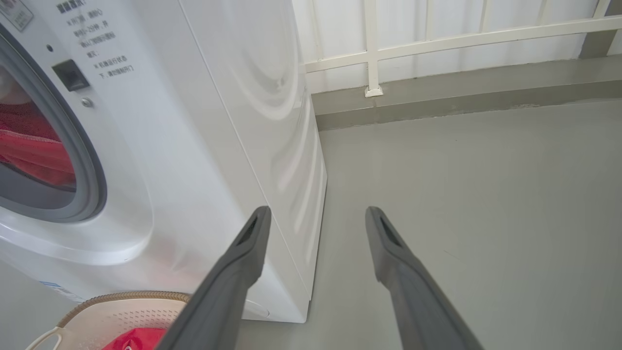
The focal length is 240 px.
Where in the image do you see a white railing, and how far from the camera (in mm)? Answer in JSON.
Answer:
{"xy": [437, 43], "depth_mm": 900}

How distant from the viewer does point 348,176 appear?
2.522 feet

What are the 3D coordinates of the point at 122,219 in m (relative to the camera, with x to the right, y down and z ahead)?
(-0.259, 0.061, 0.314)

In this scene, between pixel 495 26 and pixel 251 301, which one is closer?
pixel 251 301

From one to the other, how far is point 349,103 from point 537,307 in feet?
2.73

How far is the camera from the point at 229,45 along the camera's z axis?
0.793ft

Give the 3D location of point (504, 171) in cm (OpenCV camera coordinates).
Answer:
(52.6, -0.7, 64.2)

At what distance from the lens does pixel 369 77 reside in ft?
3.19

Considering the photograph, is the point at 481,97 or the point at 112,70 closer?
the point at 112,70

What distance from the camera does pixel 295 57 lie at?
19.63 inches

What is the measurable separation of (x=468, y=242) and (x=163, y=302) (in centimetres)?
61.0

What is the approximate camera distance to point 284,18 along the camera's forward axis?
0.44m

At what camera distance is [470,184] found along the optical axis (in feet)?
2.08

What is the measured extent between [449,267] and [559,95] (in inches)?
35.24

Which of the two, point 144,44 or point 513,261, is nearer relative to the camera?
point 144,44

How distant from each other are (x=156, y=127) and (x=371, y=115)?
87.9cm

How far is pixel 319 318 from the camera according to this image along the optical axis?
45.2cm

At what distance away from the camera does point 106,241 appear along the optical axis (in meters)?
0.36
